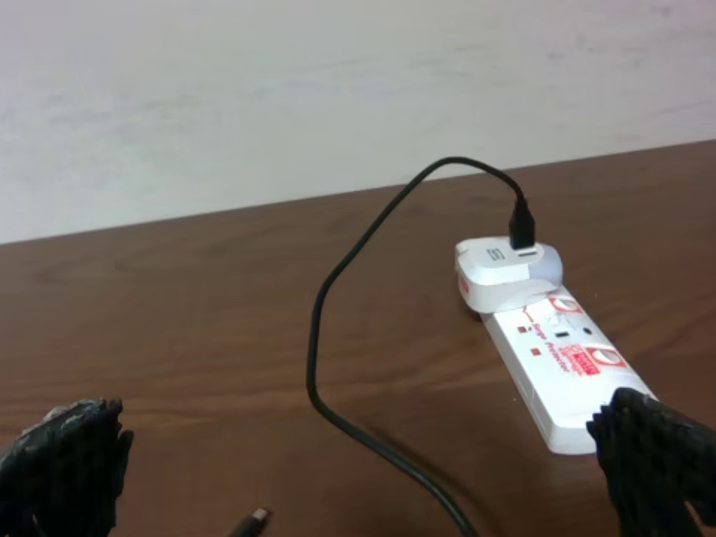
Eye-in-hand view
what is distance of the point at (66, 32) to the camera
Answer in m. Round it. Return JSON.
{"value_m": 0.49}
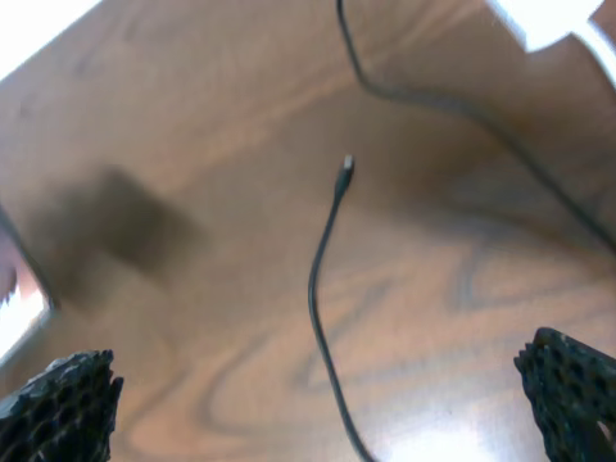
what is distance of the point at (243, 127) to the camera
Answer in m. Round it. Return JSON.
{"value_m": 0.42}
